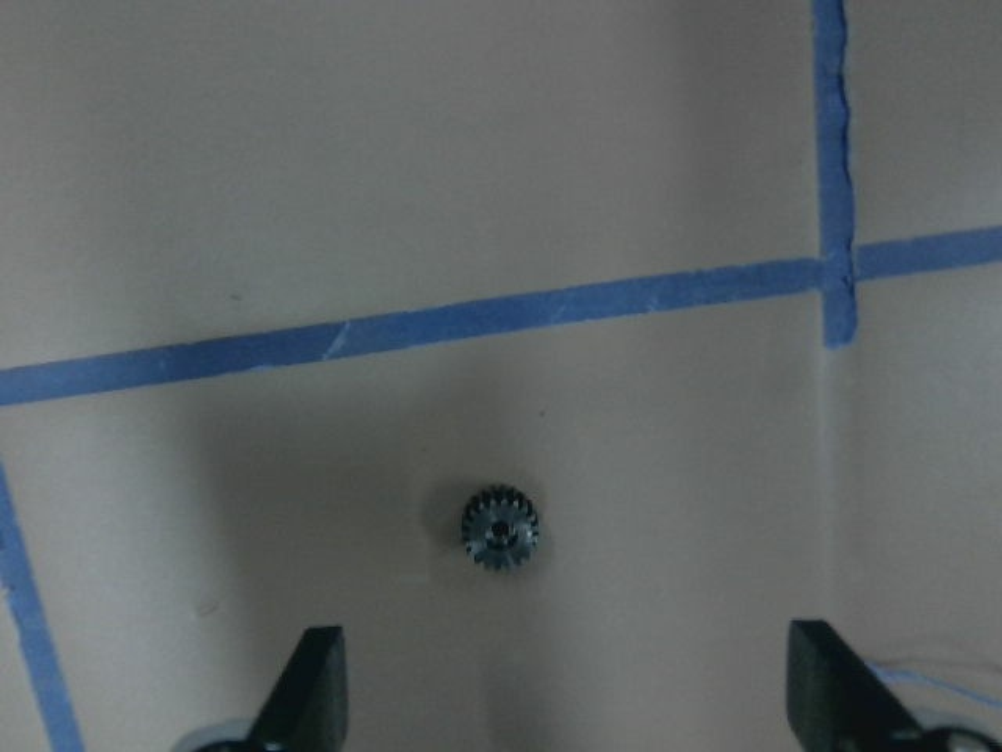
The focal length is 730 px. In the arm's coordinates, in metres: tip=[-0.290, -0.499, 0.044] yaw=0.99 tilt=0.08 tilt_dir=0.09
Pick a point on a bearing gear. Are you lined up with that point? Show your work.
Bearing gear: pixel (498, 516)
Where the gripper would land: (539, 542)
Gap right in the picture ≈ -0.012 m
Gap up in the picture ≈ 0.011 m
Picture right, in the arm's axes = (cos(yaw), sin(yaw)) = (cos(0.99), sin(0.99)) = (0.549, 0.836)
Picture up, in the arm's axes = (-sin(yaw), cos(yaw)) = (-0.836, 0.549)
Move = gap right × picture right + gap up × picture up = -0.012 × (0.549, 0.836) + 0.011 × (-0.836, 0.549) = (-0.016, -0.004) m
Goal = tip + move = (-0.290, -0.499) + (-0.016, -0.004) = (-0.306, -0.503) m
Distance to move = √((-0.016)² + (-0.004)²) = 0.016 m
Lined up (within 0.02 m)? 0.016 < 0.02, so yes
